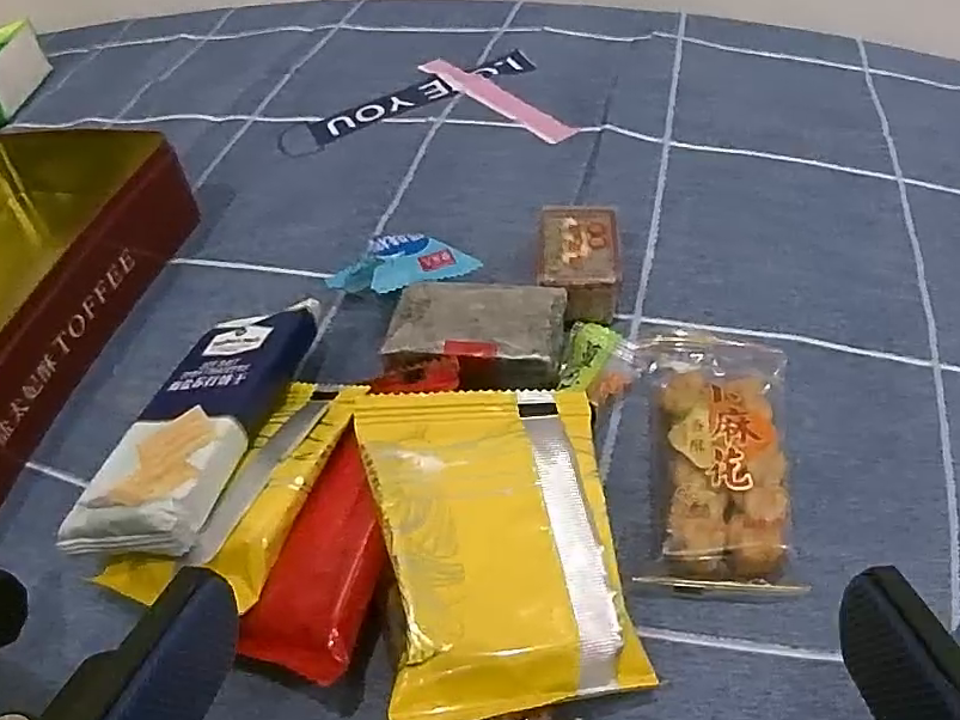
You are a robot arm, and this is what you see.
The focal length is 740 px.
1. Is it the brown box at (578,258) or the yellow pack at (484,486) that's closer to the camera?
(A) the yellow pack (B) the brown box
(A) the yellow pack
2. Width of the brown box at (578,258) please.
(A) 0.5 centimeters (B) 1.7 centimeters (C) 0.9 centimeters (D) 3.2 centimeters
(D) 3.2 centimeters
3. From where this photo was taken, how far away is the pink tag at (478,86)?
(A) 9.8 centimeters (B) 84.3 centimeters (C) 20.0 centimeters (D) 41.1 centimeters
(D) 41.1 centimeters
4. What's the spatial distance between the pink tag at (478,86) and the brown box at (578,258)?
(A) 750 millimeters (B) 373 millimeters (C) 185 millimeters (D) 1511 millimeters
(C) 185 millimeters
